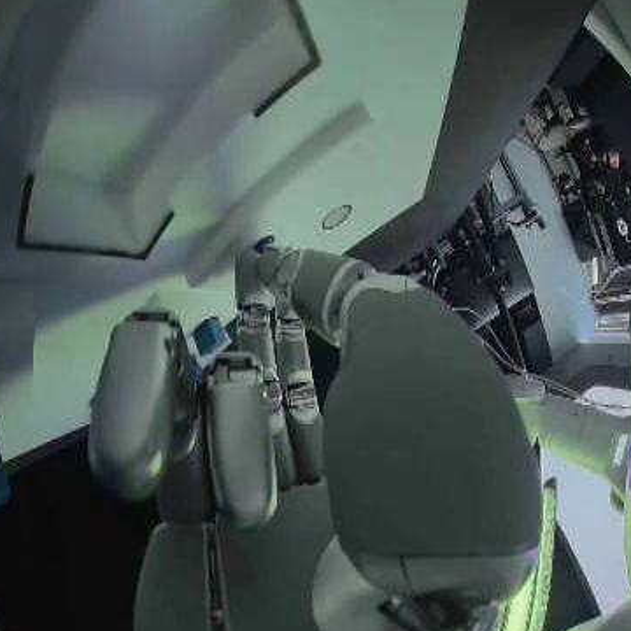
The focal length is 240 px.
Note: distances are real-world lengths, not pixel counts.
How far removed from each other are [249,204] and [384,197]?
0.116 metres

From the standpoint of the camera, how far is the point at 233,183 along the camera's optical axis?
0.279 feet

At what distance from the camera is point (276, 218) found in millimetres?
117

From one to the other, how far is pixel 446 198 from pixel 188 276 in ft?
0.978

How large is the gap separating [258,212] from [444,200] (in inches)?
10.76

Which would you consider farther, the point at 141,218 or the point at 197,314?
the point at 197,314

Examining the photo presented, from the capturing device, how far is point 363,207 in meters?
0.171

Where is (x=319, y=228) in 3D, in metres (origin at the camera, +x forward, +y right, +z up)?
(0.156, 0.003, 0.047)

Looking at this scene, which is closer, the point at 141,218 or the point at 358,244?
the point at 141,218

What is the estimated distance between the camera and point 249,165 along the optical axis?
0.081 m

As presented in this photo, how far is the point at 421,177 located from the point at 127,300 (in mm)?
214

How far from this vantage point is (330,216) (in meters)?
0.150

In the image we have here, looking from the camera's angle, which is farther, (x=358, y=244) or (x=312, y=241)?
(x=358, y=244)

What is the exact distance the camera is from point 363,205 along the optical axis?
16.8cm

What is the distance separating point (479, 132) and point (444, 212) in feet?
0.678

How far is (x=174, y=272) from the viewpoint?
110 mm

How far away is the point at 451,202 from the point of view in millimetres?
297

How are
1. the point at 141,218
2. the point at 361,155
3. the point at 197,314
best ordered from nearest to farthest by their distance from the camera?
the point at 141,218 → the point at 361,155 → the point at 197,314

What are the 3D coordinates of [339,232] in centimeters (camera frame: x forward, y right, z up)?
(18.1, 1.8, 5.2)

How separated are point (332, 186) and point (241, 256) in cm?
5.8

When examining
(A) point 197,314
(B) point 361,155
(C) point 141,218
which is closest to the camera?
(C) point 141,218

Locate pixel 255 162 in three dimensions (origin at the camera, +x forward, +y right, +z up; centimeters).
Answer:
(8.2, -2.3, 4.6)

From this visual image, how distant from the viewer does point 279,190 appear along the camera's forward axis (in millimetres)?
98
